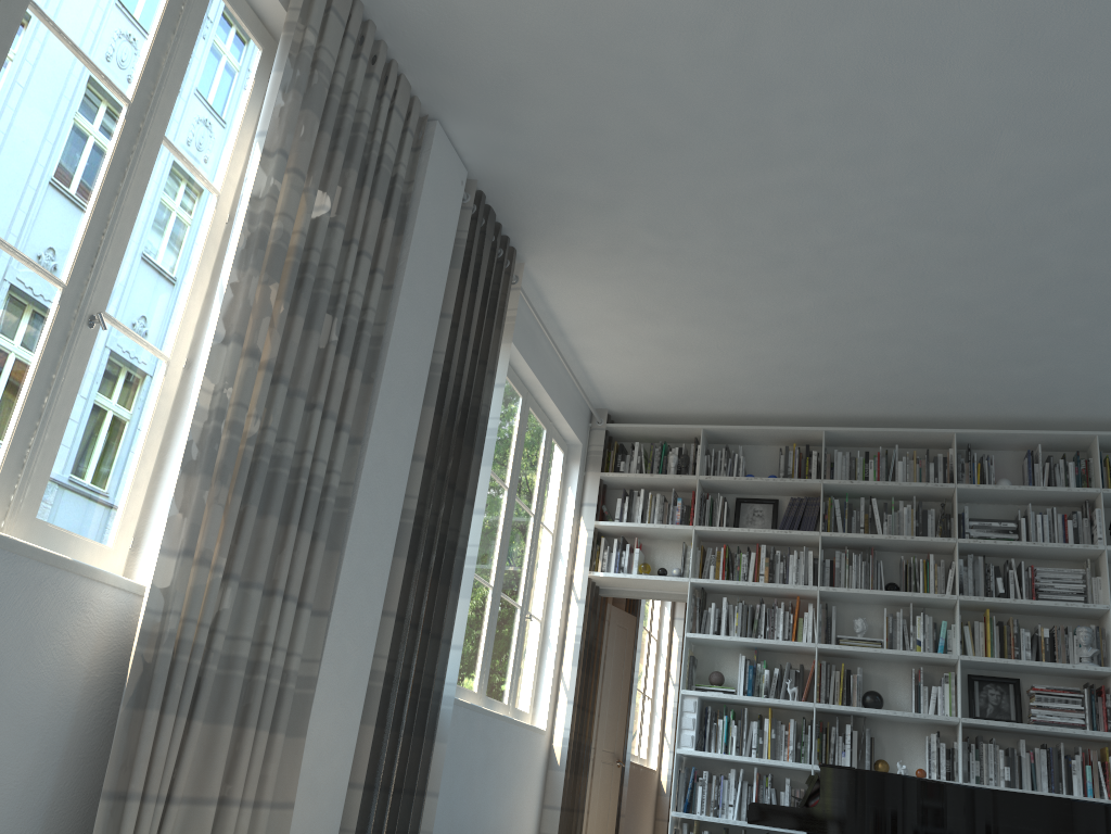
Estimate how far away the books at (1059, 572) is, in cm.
606.7
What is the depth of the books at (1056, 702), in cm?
580.2
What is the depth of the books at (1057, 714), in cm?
578.2
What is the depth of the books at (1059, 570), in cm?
607.7
